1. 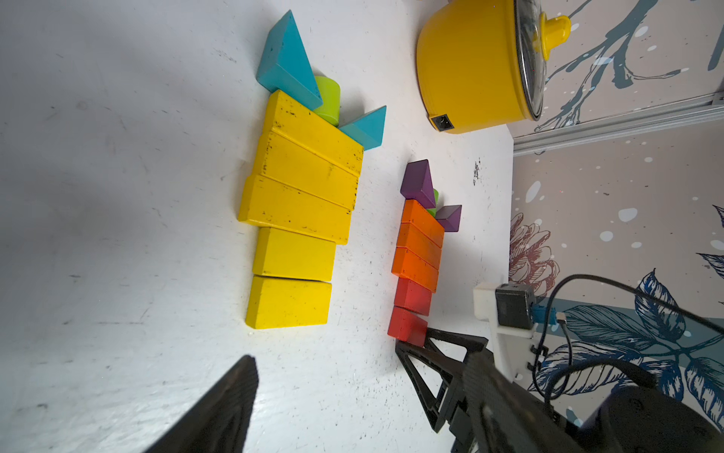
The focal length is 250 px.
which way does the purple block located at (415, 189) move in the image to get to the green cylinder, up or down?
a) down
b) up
b) up
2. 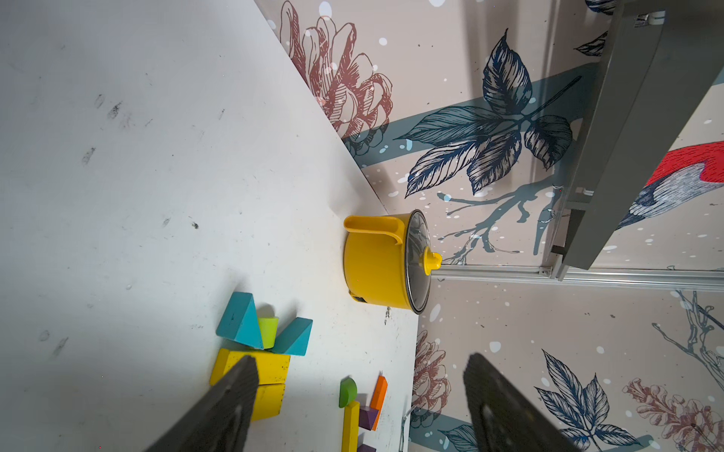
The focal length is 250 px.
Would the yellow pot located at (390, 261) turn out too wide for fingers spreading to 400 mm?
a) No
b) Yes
a) No
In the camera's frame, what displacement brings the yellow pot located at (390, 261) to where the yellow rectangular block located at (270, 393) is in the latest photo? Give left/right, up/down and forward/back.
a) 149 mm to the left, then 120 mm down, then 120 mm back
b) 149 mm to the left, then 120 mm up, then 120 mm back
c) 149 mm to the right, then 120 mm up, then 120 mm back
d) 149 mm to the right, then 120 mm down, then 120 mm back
a) 149 mm to the left, then 120 mm down, then 120 mm back
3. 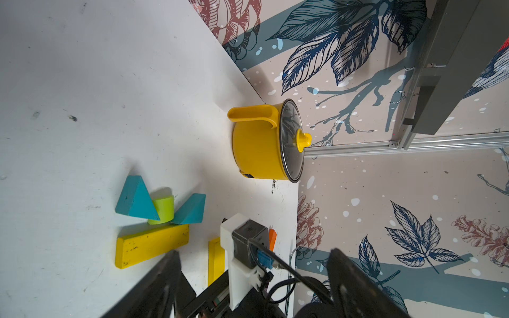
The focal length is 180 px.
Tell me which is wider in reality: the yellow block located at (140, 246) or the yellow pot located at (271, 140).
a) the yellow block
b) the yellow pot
b) the yellow pot
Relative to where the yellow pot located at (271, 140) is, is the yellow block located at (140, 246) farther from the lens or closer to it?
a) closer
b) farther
a) closer
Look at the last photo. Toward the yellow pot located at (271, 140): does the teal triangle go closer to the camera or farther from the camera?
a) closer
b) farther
b) farther
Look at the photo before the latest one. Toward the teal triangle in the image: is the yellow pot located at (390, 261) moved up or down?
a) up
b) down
b) down
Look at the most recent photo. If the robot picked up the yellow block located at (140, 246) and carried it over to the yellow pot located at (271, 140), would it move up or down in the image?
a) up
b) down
a) up
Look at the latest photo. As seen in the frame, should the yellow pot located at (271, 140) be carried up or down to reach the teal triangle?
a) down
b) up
a) down
